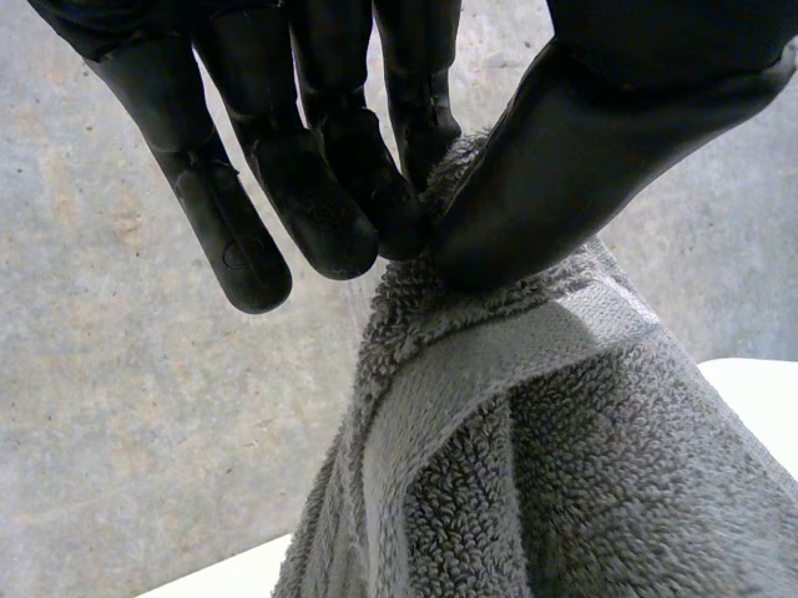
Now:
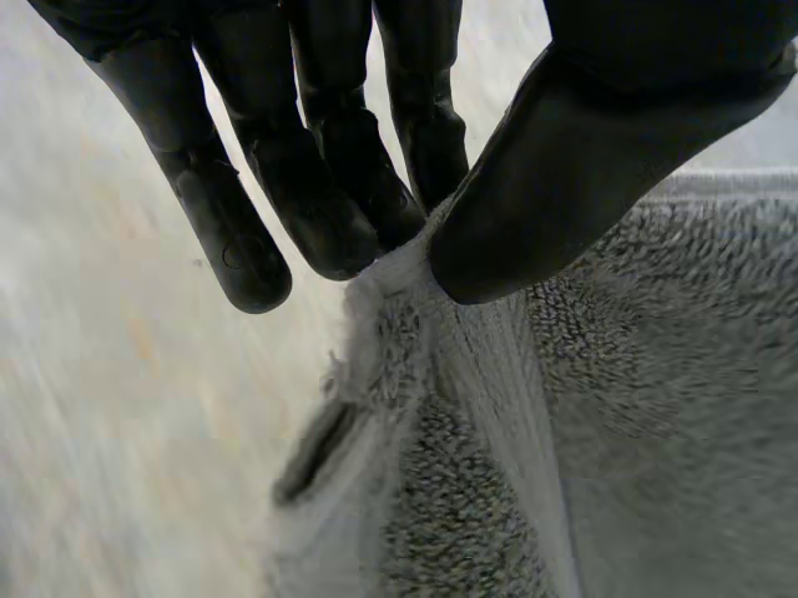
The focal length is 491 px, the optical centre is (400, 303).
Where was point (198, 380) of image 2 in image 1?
[42, 156]
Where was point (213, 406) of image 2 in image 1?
[53, 190]
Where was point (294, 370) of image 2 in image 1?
[159, 183]
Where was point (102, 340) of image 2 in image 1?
out of view
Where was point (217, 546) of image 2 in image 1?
[20, 332]
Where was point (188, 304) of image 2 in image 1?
[51, 66]
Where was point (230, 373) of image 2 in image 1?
[83, 160]
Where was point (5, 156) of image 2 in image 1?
out of view
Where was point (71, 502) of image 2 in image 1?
out of view
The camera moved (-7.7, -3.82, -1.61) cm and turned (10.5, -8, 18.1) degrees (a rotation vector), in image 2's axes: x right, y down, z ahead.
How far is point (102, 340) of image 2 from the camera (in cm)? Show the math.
Match in image 1: out of view, so can't triangulate
Depth ≈ 59.0 cm
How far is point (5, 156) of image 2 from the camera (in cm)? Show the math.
Match in image 1: out of view, so can't triangulate
Depth ≈ 63.2 cm
